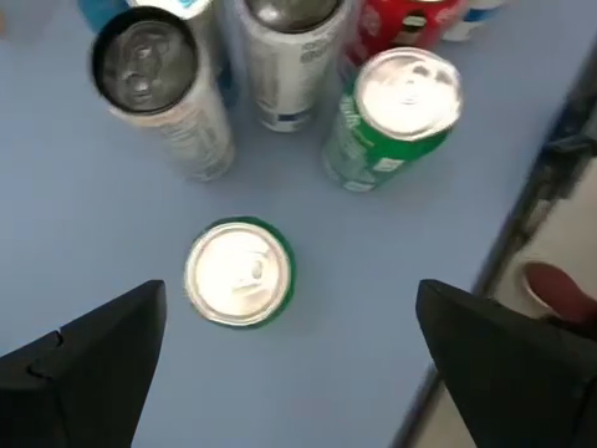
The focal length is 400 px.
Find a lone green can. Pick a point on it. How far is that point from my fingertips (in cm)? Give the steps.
Where the fingertips would meet: at (292, 298), depth ≈ 11.0 cm
Lone green can: at (240, 273), depth ≈ 21.5 cm
Ahead = object depth − fingertip depth = 21.5 − 11.0 = 10.5 cm
Right of the fingertips ≈ -1.8 cm
Down from the fingertips ≈ 0.5 cm
Distance = √(ahead² + right² + down²) = √(10.5² + (-1.8)² + 0.5²) = 10.7 cm
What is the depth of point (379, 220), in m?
0.339
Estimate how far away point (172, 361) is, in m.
0.331
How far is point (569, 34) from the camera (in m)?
0.346
